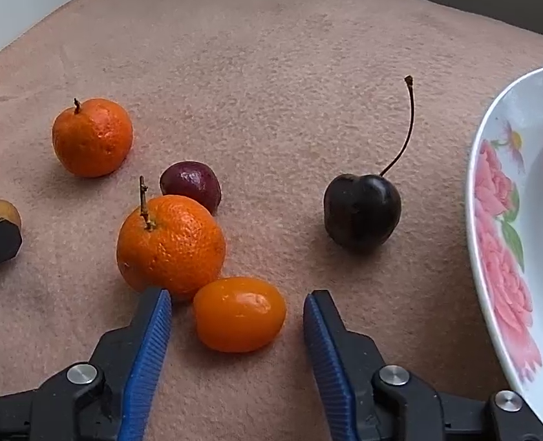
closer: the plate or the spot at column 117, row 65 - the plate
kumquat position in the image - column 240, row 314
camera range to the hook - not visible
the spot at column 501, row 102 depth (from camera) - 5 inches
